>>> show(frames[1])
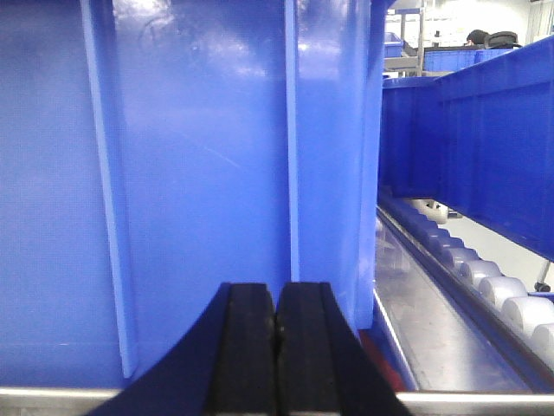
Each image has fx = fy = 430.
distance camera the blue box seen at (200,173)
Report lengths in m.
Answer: 0.178 meters.
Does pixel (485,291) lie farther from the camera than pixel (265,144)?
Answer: Yes.
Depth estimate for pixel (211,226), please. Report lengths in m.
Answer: 0.185 meters.
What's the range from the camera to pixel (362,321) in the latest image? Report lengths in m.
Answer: 0.228 meters.
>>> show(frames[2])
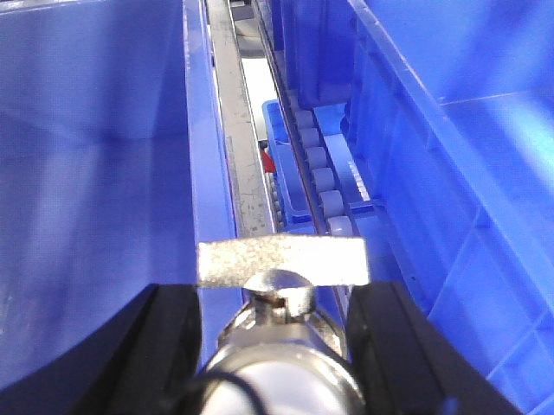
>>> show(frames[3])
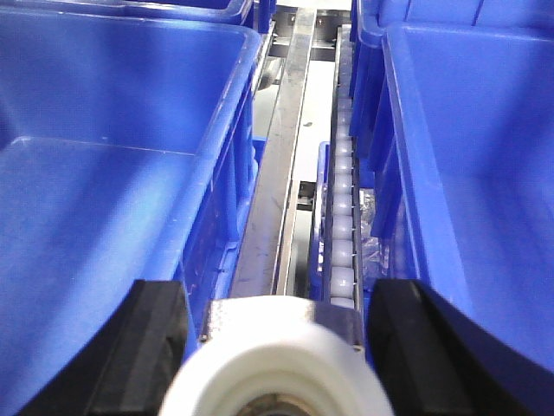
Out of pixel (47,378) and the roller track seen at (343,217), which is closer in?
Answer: Pixel (47,378).
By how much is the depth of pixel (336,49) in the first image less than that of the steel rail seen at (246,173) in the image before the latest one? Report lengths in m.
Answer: 0.226 meters.
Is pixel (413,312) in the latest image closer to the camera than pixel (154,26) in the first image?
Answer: Yes.
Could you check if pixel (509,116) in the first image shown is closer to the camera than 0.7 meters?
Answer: Yes.
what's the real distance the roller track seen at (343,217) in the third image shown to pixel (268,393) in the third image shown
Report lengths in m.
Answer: 0.398 meters.
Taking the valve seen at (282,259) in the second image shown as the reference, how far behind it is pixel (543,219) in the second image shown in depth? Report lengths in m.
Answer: 0.312 meters.
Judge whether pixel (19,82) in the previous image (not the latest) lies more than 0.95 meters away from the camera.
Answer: No.
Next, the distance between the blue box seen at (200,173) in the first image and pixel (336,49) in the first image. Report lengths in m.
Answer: 0.075 meters.
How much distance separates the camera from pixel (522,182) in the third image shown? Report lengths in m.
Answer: 0.522 meters.
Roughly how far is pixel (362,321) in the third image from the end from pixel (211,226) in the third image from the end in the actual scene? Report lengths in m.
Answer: 0.102 meters.
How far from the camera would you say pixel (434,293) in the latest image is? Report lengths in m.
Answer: 0.102 meters.
